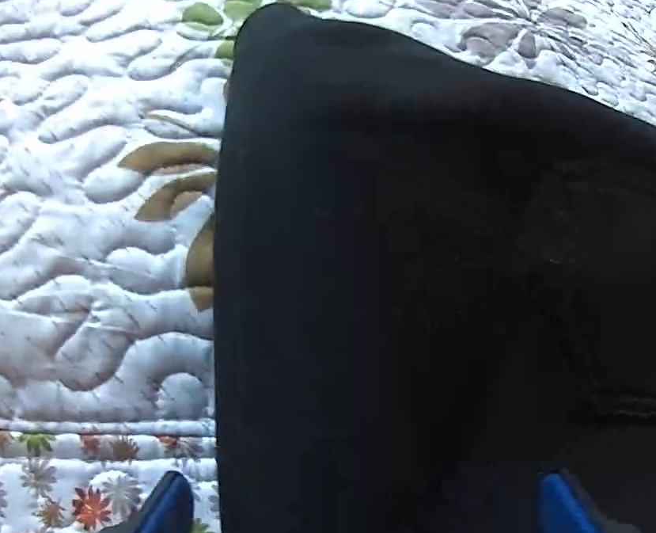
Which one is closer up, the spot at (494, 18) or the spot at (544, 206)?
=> spot at (544, 206)
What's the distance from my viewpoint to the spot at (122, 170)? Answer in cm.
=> 17.0
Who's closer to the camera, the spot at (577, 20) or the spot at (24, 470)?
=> spot at (24, 470)
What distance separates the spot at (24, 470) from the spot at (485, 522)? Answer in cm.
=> 15.1
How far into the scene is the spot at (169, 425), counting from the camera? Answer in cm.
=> 14.3
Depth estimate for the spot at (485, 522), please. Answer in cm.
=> 13.3
